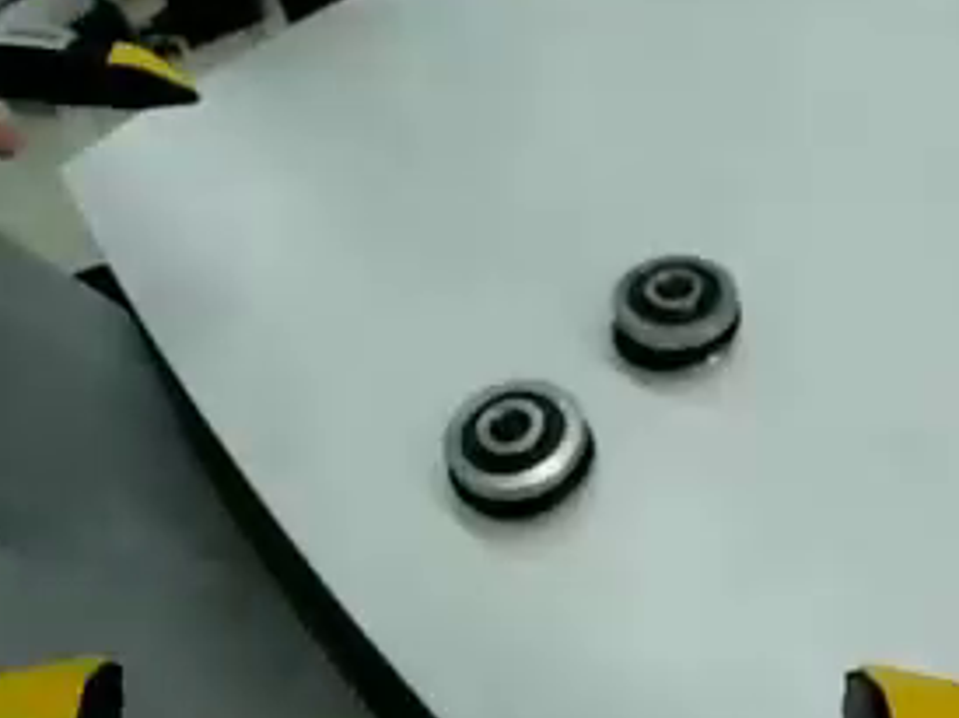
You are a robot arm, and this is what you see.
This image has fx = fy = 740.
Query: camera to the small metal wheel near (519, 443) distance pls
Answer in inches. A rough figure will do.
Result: 8 in, roughly.
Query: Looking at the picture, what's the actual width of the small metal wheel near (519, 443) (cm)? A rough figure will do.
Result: It measures about 4 cm.
